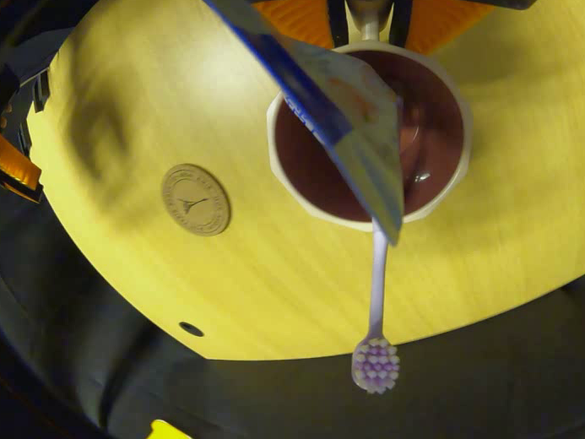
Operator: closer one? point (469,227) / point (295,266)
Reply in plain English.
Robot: Point (469,227), by the look of it.
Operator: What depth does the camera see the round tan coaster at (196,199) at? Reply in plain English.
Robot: 30.1 centimeters, roughly.
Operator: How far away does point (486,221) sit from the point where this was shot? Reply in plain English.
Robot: The camera is 21.6 centimeters from point (486,221).
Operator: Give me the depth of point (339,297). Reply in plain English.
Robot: Close to 32.4 centimeters.
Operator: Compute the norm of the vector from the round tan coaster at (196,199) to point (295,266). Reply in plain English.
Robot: Just about 14.2 centimeters.
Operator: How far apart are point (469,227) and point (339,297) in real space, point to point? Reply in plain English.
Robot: My estimate is 18.3 centimeters.
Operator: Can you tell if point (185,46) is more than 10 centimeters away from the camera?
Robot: Yes
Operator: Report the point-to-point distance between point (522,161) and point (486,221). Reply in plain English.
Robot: It comes to 7.8 centimeters.
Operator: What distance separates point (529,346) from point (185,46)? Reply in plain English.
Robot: Around 52.9 centimeters, point to point.
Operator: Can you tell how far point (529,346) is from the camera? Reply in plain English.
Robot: Approximately 19.3 centimeters.
